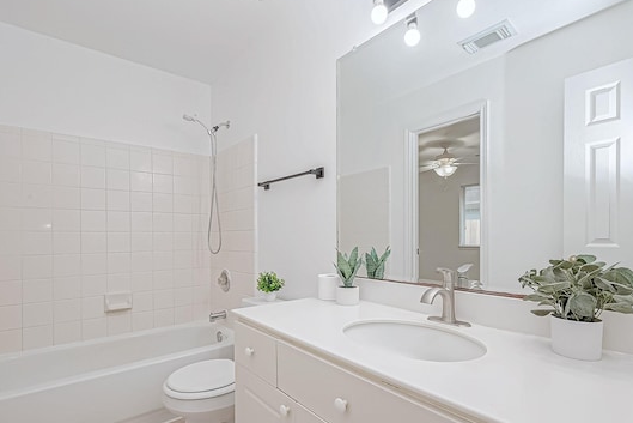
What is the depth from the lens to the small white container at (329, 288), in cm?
145.7
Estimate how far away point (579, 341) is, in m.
0.75
